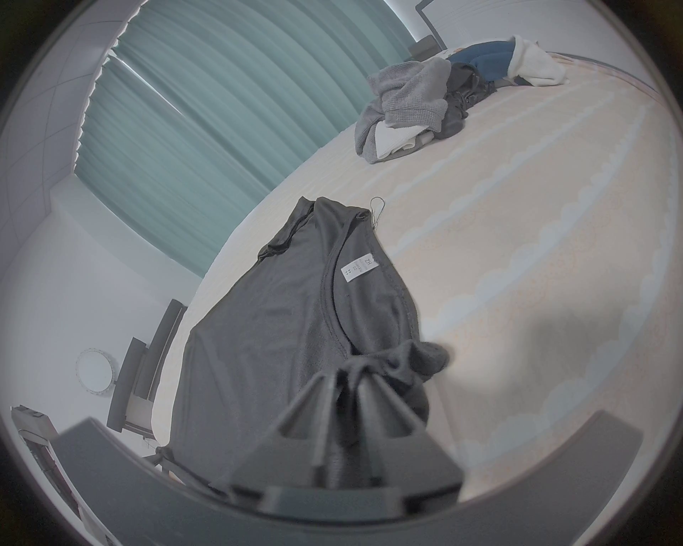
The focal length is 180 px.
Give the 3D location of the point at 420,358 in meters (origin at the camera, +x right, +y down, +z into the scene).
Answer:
(0.043, 0.046, 0.090)

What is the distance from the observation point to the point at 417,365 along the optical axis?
91 mm

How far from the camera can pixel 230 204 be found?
5.034 ft

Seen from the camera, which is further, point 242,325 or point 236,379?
point 242,325

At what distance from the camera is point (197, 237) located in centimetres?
175.0

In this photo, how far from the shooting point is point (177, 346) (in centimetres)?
60.0

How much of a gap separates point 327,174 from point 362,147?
0.136 m

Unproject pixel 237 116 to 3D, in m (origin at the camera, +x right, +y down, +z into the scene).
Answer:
(-0.788, -1.185, 1.012)

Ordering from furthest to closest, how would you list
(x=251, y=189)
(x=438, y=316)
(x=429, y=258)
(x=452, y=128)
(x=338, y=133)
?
1. (x=251, y=189)
2. (x=338, y=133)
3. (x=452, y=128)
4. (x=429, y=258)
5. (x=438, y=316)

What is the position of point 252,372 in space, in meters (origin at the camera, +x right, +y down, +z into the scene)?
(-0.102, 0.114, 0.184)

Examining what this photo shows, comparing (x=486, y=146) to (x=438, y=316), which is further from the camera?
(x=486, y=146)

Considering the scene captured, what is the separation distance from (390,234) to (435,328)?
103 millimetres

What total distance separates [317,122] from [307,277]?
1.461 metres

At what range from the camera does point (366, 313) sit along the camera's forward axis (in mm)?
137

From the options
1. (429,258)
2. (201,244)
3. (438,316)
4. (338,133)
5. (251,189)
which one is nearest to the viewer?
(438,316)

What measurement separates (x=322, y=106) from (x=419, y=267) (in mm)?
1534

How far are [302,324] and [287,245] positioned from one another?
182 mm

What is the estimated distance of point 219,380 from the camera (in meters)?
0.220

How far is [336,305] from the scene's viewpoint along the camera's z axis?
161mm

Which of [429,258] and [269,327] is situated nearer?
[429,258]

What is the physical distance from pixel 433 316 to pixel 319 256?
15.5cm

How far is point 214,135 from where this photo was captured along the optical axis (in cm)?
107.2

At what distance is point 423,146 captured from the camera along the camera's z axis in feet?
0.776
